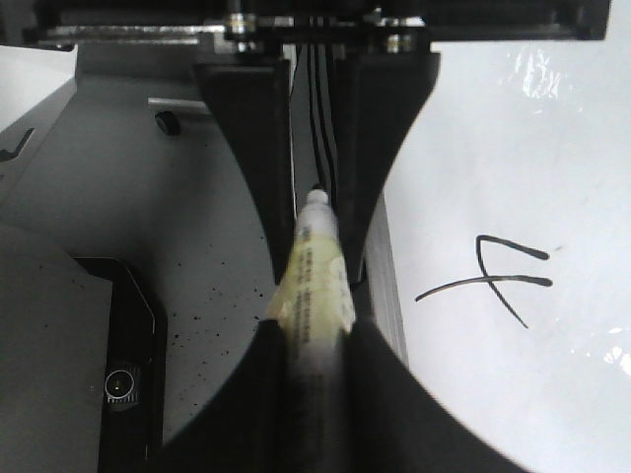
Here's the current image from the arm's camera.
### What is the distance between the spot at pixel 381,180 and the spot at pixel 284,437, measured point to point?
1: 7.4 cm
2: 4.2 cm
3: 2.4 cm
1

### Along the viewing direction, how far away is the spot at pixel 557,110?
1: 28.7 cm
2: 60.8 cm
1

### please estimate depth for the spot at pixel 477,415
1: 13.9 cm
2: 27.4 cm
2

### Please determine whether the spot at pixel 381,180 is closer to the camera than the spot at pixel 284,437.
1: Yes
2: No
2

### From where this photo was taken, how far away is the spot at pixel 414,433?
1: 2.4 cm
2: 4.1 cm
3: 7.0 cm
3

